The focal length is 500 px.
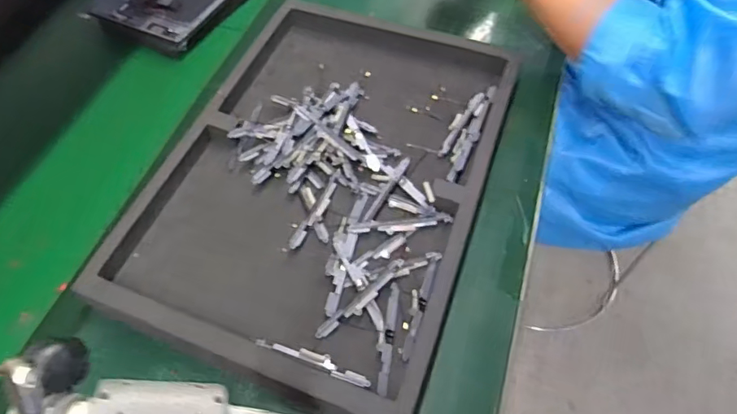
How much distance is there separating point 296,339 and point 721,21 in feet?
1.452

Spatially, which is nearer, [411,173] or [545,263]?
[411,173]

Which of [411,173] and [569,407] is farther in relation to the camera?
[569,407]

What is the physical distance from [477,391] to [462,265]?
112mm

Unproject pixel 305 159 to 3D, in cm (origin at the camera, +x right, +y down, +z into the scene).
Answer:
(-6.3, -4.6, 48.7)

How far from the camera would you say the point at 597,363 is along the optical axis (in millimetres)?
1139

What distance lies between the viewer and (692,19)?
474 mm

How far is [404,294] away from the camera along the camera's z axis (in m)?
0.429

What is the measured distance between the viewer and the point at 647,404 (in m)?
1.084

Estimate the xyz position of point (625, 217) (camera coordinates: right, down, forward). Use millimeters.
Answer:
(365, 16, 760)

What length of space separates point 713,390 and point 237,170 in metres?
1.093

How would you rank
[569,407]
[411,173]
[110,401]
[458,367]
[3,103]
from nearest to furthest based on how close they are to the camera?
[110,401] < [458,367] < [411,173] < [3,103] < [569,407]

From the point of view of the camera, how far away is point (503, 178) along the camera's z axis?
51.9 centimetres

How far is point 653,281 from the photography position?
1204 millimetres

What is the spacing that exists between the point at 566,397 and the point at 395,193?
81.5 centimetres

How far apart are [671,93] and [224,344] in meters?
0.460

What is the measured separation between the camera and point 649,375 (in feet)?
3.661

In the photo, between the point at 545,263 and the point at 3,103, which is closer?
the point at 3,103

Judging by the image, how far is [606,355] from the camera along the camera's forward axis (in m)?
1.146

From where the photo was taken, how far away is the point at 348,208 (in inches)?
18.50

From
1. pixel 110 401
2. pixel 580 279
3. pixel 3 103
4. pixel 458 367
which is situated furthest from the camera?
pixel 580 279

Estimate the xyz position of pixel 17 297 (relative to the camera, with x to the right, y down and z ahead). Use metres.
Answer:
(-0.326, 0.084, 0.432)
